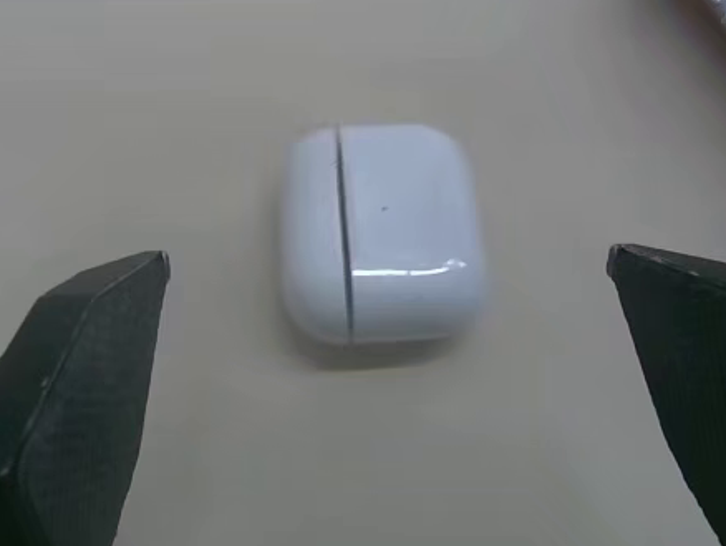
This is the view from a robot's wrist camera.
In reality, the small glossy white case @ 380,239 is 4.5 cm wide.
